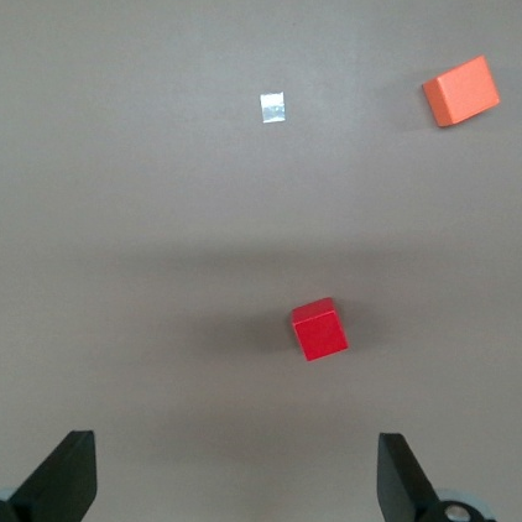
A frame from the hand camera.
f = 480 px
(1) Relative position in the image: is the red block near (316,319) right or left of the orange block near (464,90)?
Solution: left
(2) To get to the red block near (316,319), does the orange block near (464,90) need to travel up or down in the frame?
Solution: down
